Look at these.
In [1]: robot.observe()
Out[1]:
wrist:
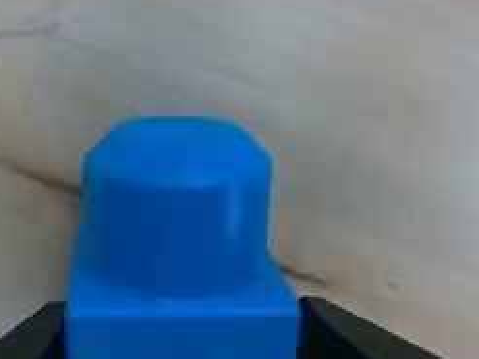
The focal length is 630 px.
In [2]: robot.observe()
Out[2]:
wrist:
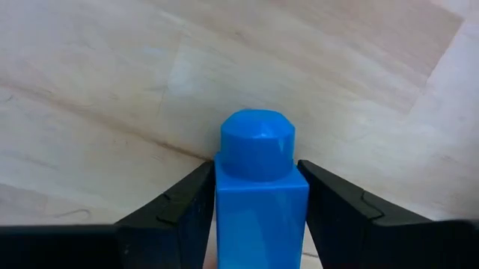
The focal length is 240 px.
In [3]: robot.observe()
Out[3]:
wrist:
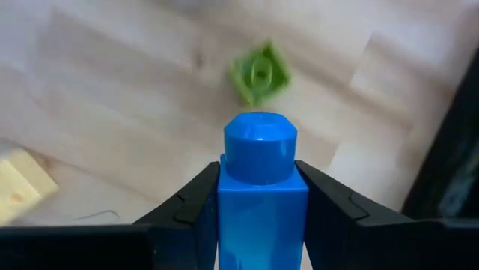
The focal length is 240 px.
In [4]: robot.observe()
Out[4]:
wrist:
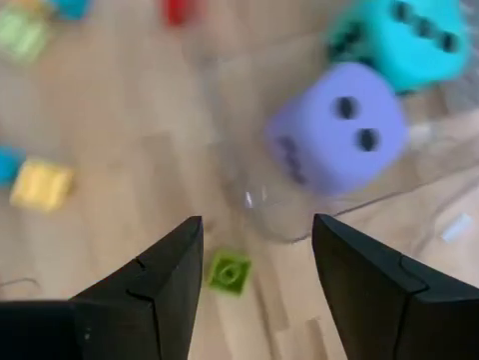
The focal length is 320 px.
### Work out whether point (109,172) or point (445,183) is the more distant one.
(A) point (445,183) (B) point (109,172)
A

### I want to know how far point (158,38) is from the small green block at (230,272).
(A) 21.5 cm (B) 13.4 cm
A

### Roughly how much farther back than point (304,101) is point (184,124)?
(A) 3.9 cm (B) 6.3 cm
B

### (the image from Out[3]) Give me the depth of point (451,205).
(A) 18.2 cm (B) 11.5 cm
A

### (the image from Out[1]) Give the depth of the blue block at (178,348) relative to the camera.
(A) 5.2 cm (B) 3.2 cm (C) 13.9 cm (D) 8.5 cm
D

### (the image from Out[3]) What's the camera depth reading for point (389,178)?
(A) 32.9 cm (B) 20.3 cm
B

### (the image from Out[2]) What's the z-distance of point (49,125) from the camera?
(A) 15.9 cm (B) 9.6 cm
B

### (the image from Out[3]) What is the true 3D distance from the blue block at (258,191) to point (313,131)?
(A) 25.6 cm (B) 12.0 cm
B

